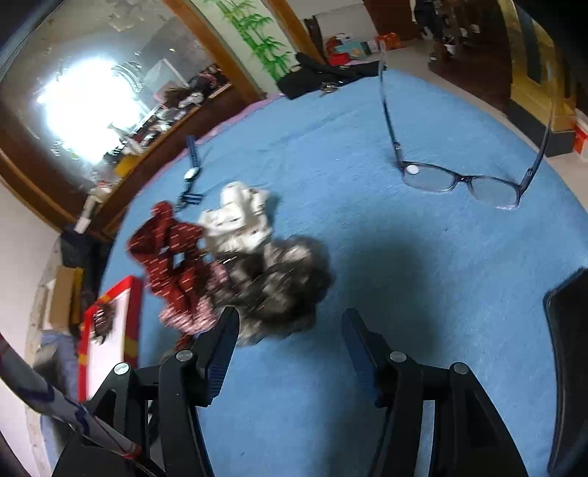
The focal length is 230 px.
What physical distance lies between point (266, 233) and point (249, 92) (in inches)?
26.03

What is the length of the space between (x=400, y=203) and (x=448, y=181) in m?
0.06

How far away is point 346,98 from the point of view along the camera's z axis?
1.101 feet

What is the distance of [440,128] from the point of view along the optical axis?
0.20 metres

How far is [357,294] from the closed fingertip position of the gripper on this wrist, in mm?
64

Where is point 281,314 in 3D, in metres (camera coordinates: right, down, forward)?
(-0.006, 0.040, 0.145)

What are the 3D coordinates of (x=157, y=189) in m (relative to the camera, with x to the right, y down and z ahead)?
(-0.384, -0.185, 0.552)

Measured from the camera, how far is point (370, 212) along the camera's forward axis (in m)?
0.20

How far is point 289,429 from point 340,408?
44mm

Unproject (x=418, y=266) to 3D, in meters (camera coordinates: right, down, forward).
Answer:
(0.099, 0.010, 0.153)

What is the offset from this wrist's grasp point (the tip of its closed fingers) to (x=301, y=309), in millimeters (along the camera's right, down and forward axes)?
(7, 2, 22)

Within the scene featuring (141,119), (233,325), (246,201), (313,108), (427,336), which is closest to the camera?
(233,325)

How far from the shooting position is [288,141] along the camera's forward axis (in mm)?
334

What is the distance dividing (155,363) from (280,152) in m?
0.35

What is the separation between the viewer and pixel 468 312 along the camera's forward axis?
0.12 metres

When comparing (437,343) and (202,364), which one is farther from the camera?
(437,343)

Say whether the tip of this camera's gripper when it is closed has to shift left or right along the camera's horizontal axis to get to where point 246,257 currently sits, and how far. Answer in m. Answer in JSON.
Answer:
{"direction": "left", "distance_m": 0.034}

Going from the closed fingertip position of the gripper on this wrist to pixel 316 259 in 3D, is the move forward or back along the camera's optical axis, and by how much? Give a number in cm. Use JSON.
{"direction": "forward", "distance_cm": 3.7}

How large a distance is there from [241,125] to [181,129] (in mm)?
326

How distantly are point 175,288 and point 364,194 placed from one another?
0.20 m

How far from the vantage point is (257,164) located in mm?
337

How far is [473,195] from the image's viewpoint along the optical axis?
151mm

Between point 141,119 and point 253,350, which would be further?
point 141,119

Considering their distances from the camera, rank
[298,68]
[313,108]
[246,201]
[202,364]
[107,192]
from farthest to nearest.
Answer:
[107,192] → [298,68] → [313,108] → [246,201] → [202,364]

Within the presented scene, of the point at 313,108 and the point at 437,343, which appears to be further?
the point at 313,108

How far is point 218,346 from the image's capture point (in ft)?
0.27

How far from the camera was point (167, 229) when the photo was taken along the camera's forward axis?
16.5cm
